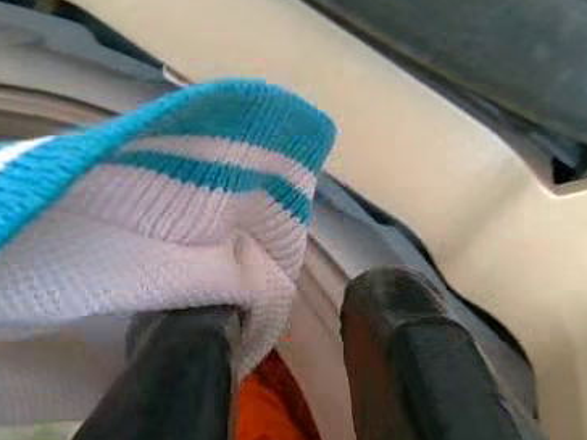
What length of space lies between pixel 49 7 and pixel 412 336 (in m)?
0.35

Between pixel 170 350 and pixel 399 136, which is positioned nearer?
pixel 170 350

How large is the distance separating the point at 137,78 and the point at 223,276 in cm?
31.5

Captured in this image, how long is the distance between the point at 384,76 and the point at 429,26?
3.2cm

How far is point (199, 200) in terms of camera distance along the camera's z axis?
0.08m

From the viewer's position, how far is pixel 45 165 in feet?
0.21

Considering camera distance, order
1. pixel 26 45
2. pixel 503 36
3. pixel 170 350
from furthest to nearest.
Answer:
pixel 26 45
pixel 503 36
pixel 170 350

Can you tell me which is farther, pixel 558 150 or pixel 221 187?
pixel 558 150

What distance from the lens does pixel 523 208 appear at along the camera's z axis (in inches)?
12.51

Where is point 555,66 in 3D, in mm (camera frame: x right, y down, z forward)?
(111, -65, 291)

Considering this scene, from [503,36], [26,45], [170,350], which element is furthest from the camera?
[26,45]

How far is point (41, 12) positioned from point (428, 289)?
336mm

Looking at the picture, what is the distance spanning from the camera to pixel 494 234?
330 millimetres

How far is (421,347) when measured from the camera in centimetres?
7.2

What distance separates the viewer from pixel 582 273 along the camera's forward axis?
308 mm

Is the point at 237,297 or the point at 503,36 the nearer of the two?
the point at 237,297

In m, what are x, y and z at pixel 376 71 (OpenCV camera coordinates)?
(0.039, -0.069, 0.316)

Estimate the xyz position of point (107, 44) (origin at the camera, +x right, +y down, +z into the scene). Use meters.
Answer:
(-0.107, -0.100, 0.373)

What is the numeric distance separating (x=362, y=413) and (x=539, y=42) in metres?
0.24

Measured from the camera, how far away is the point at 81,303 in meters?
0.08

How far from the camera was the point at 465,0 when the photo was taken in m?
0.29

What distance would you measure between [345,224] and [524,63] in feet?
0.46

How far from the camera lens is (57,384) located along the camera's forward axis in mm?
87
